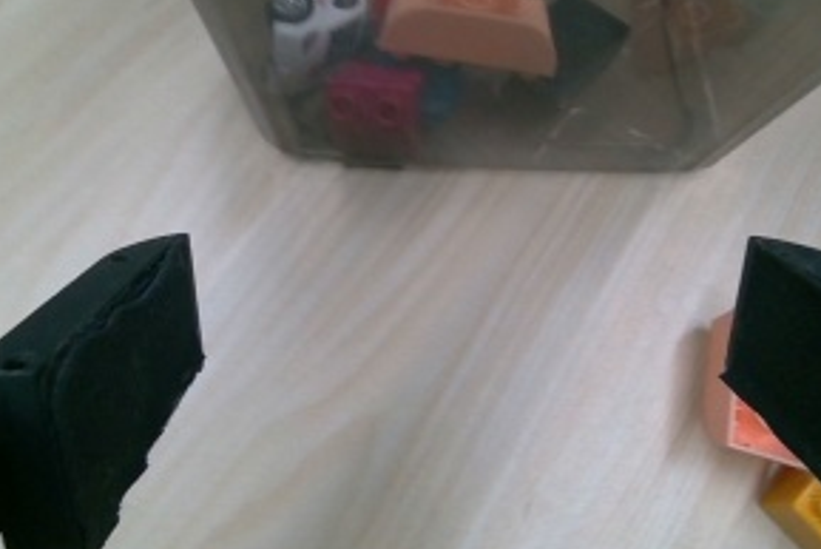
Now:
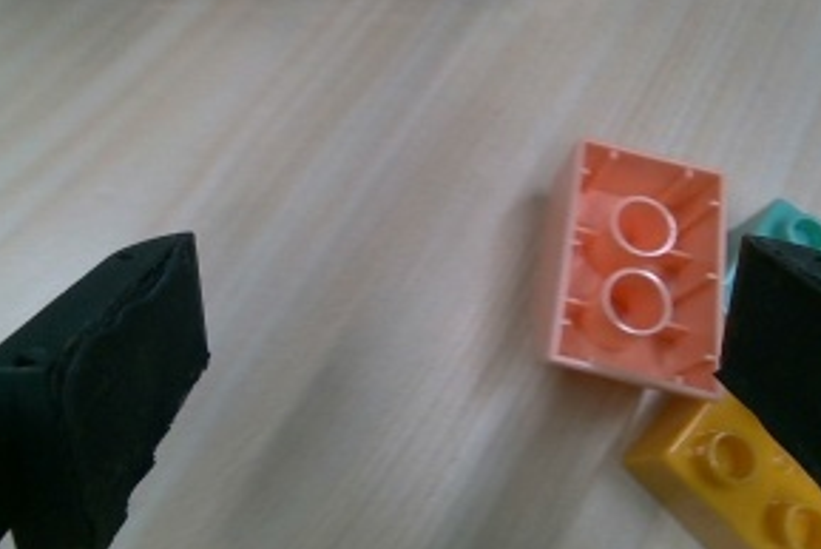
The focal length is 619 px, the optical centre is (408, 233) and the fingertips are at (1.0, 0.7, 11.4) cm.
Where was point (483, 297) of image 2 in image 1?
[668, 395]
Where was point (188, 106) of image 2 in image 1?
[475, 261]
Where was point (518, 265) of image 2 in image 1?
[689, 375]
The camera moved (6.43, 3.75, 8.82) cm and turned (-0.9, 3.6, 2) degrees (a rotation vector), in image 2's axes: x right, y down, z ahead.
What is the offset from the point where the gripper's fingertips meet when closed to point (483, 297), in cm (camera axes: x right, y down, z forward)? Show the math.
In image 1: (668, 395)
Lens distortion: small
Corrected for the turn = (668, 395) rotated by (0.9, -3.6, -2) degrees = (628, 373)
Shift in x = 628 - 483 = 145 px
Pixels from centre = 628 - 408 = 220 px
Depth = (focal length × move right - pixels from centre × move ahead) / shift = (619 × 6.43 - 220 × 8.82) / 145 = (3980.17 - 1940.4) / 145 = 2039.77 / 145 = 14.1 cm
Right of the camera = (x - centre x) × depth / focal length = (483 - 408) × 14.1 / 619 = 1.7 cm
Down from the camera = (y - centre y) × depth / focal length = (297 - 233) × 14.1 / 619 = 1.5 cm
From the fingertips = (right, down, depth) - fingertips = (1.7, 1.5, 14.1) - (1.0, 0.7, 11.4) = (0.7, 0.8, 2.7) cm
Would the fingertips close on that exact spot? no
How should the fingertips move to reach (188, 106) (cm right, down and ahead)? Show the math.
In image 1: (475, 261)
Lens distortion: small
Corrected for the turn = (475, 261) rotated by (0.9, -3.6, -2) degrees = (437, 249)
Shift in x = 437 - 188 = 249 px
Pixels from centre = 437 - 408 = 29 px
Depth = (focal length × move right - pixels from centre × move ahead) / shift = (619 × 6.43 - 29 × 8.82) / 249 = (3980.17 - 255.78) / 249 = 3724.39 / 249 = 15.0 cm
Right of the camera = (x - centre x) × depth / focal length = (188 - 408) × 15.0 / 619 = -5.3 cm
Down from the camera = (y - centre y) × depth / focal length = (106 - 233) × 15.0 / 619 = -3.1 cm
From the fingertips = (right, down, depth) - fingertips = (-5.3, -3.1, 15.0) - (1.0, 0.7, 11.4) = (-6.3, -3.8, 3.6) cm
Would the fingertips close on that exact spot? no
